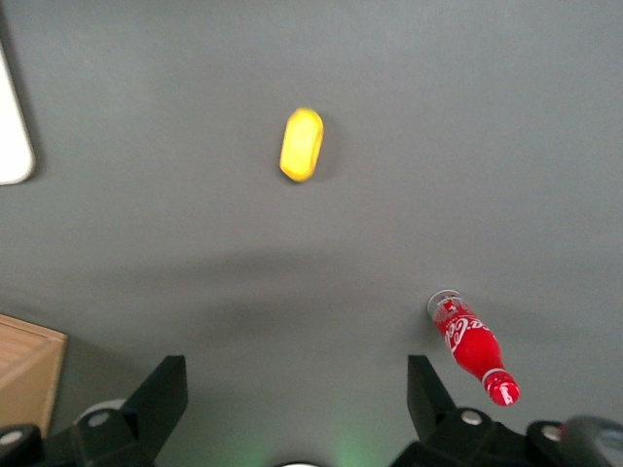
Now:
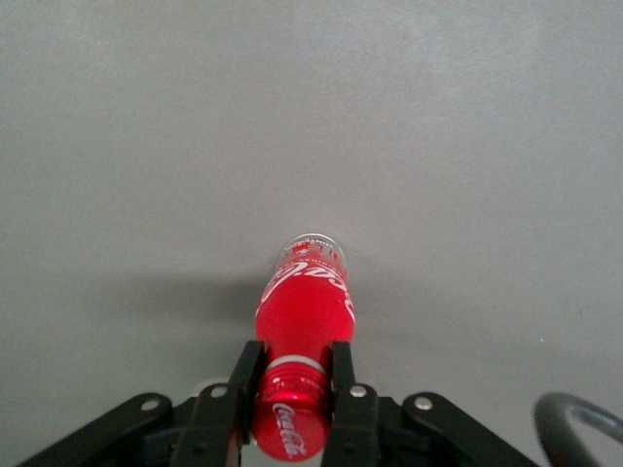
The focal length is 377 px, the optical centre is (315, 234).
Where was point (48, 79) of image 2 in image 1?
[283, 236]
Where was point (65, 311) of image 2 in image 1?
[301, 356]
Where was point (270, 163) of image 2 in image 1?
[410, 259]
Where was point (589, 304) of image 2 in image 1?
[602, 302]
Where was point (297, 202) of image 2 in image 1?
[427, 277]
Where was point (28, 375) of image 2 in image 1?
[283, 394]
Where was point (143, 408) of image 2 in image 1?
on the gripper
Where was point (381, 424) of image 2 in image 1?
on the gripper
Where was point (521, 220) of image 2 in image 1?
[556, 264]
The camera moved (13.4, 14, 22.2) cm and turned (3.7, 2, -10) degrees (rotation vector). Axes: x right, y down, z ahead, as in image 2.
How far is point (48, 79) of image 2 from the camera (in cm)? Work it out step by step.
Same point in image 1: (283, 236)
Lens distortion: small
With the camera's turn undone = (283, 236) rotated by (-3.7, -2, 10) degrees = (268, 254)
Shift in x = 268 - 48 = 220 px
Pixels from centre = 268 - 315 = -47 px
Depth = (focal length · move right - pixels from centre · move ahead) / shift = (377 · 13.4 - (-47) · 22.2) / 220 = (5051.8 - (-1043.4)) / 220 = 6095.2 / 220 = 27.7 cm
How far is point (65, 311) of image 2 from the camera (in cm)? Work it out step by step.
Same point in image 1: (301, 356)
Lens distortion: small
With the camera's turn undone = (301, 356) rotated by (-3.7, -2, 10) degrees = (264, 378)
Shift in x = 264 - 65 = 199 px
Pixels from centre = 264 - 315 = -51 px
Depth = (focal length · move right - pixels from centre · move ahead) / shift = (377 · 13.4 - (-51) · 22.2) / 199 = (5051.8 - (-1132.2)) / 199 = 6184 / 199 = 31.1 cm
